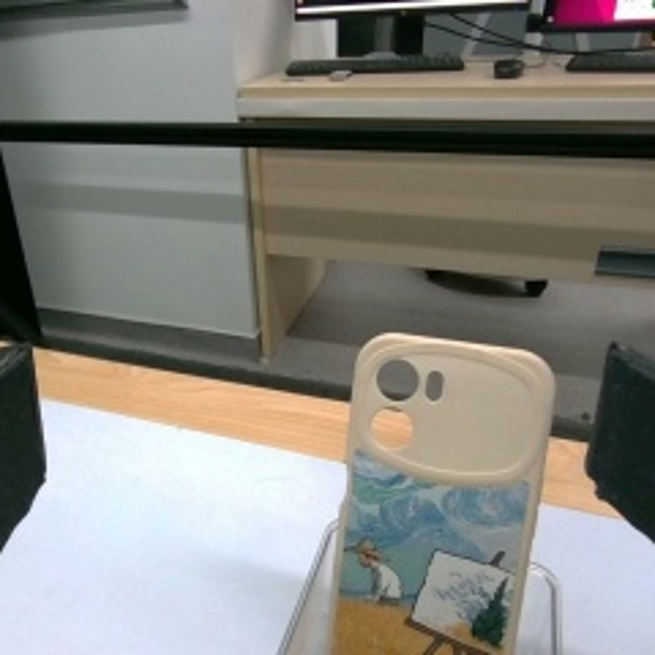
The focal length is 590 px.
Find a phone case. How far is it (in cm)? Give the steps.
Position in the image: (443, 503)
Opposite edges: (347, 491), (537, 510)
Apparent size = √((537 - 347)² + (510 - 491)²) = 191 px
Real size ≈ 7.8 cm
Distance = focal length × real size / apparent size = 590 × 7.8 / 191 = 24.1 cm
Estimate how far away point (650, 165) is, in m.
1.152
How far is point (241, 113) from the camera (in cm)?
137.2
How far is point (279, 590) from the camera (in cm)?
33.3
